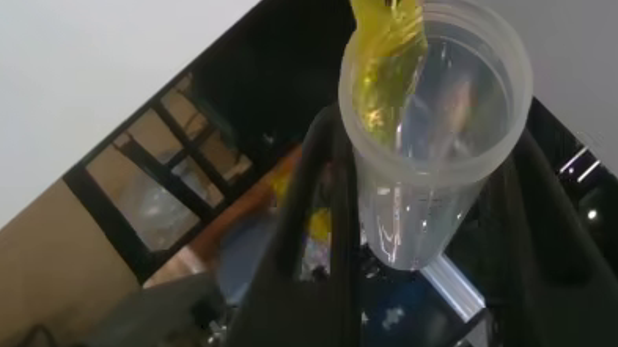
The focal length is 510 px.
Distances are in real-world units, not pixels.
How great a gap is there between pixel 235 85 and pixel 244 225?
0.859ft

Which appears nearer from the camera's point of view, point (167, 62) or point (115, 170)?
point (167, 62)

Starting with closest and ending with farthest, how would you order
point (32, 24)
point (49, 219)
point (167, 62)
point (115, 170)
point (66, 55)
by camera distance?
1. point (32, 24)
2. point (66, 55)
3. point (167, 62)
4. point (115, 170)
5. point (49, 219)

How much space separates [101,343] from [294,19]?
1.551 meters

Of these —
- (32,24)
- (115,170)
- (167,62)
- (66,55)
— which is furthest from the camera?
(115,170)

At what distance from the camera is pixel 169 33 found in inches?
12.92

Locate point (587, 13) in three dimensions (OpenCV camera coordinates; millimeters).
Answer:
(254, -146, 430)

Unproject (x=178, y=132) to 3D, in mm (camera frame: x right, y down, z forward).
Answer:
(-246, -80, 1015)

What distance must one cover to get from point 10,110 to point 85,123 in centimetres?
5.8

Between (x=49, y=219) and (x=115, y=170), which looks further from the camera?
(x=49, y=219)

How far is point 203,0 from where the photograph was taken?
324mm

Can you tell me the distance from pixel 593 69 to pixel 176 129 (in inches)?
29.98

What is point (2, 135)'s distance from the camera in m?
0.304

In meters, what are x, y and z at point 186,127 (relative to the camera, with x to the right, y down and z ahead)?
(-0.235, -0.090, 1.031)

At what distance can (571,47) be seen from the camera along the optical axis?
47.9 centimetres

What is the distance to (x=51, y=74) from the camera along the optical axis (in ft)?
0.946

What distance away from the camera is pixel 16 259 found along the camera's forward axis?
163.0 cm

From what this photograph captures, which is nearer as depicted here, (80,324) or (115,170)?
(115,170)

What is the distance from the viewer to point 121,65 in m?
0.323

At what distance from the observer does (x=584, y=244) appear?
0.080 metres

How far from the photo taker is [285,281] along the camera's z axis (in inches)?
3.31

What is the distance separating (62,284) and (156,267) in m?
0.924

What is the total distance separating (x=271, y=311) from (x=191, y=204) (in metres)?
0.958
